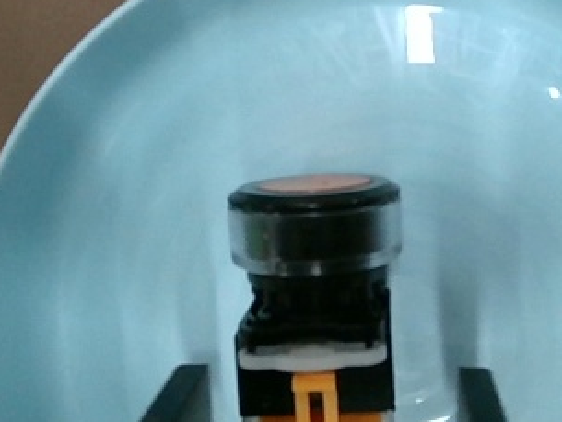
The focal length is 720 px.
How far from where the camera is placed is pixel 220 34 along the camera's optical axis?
0.155 metres

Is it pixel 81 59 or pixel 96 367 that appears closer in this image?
pixel 81 59

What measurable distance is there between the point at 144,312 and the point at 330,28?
7.9 centimetres

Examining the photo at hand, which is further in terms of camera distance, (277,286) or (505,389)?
(505,389)

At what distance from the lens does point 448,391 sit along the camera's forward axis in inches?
6.61

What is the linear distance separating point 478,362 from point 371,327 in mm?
43

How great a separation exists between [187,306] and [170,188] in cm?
2.8

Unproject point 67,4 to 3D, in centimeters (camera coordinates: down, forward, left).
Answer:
(-4.8, 16.9, 4.9)

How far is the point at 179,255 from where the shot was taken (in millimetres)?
172

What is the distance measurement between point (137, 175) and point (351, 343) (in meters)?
0.065

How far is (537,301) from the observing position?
0.161 metres

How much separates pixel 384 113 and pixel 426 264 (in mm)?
36

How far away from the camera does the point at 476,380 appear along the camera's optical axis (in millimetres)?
151

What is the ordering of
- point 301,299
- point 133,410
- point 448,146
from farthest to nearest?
1. point 133,410
2. point 448,146
3. point 301,299

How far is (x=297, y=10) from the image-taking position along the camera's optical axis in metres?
0.152

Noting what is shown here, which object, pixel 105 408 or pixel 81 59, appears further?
pixel 105 408

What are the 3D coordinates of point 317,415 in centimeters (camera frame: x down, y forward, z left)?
(3.9, 14.0, -0.7)

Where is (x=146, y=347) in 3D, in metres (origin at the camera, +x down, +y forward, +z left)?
(0.032, 0.176, 0.031)

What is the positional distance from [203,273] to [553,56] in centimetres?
9.4

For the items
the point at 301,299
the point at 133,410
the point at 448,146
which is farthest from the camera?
the point at 133,410

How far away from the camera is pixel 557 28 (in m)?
0.145

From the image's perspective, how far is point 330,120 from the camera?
0.161 m

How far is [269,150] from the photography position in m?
0.164
